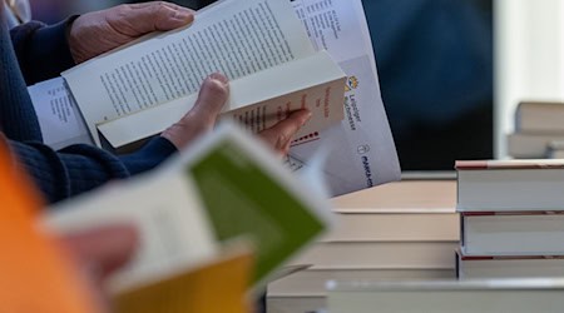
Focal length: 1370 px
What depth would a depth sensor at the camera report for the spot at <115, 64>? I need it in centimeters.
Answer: roughly 117.8 centimetres
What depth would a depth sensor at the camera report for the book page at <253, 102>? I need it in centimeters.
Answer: roughly 111.1 centimetres
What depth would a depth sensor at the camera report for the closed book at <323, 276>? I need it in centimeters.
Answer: roughly 133.8 centimetres
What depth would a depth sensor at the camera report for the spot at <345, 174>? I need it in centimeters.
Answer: roughly 119.9 centimetres
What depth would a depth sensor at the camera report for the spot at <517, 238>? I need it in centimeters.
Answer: roughly 123.0 centimetres
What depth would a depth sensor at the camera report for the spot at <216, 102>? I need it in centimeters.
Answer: roughly 110.1 centimetres
